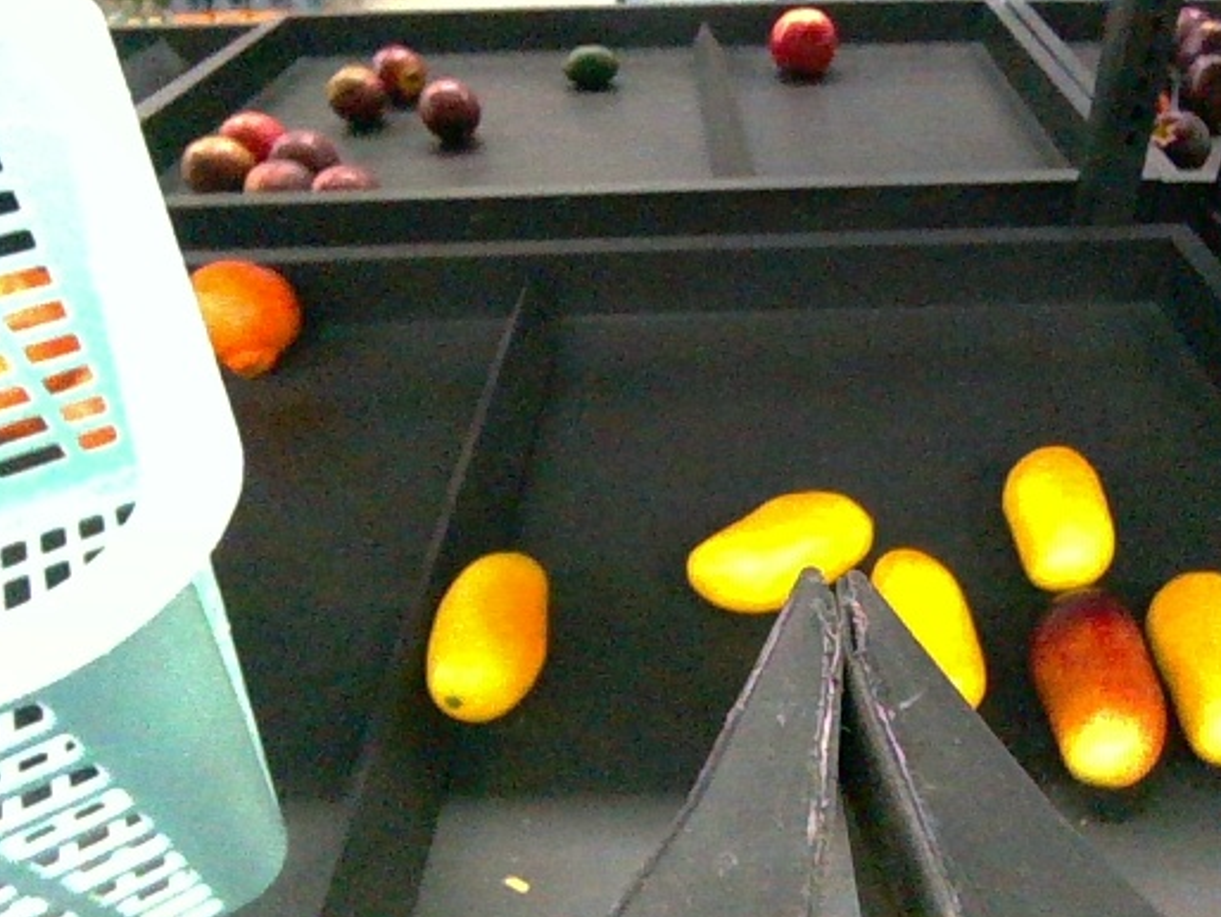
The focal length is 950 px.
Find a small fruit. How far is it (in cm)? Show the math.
Position in the image: (744, 568)
Edge pixels: (700, 593), (862, 508)
Span in the image = sqrt((862 - 700)^2 + (593 - 508)^2) = 183 px
Actual span ≈ 12.2 cm
Distance from the camera = focal length * actual span / span in the image = 950 * 12.2 / 183 = 63.3 cm
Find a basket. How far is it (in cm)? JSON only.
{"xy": [138, 820], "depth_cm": 23.6}
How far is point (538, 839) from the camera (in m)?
0.489
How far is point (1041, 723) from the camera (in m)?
0.534
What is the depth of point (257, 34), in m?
1.497
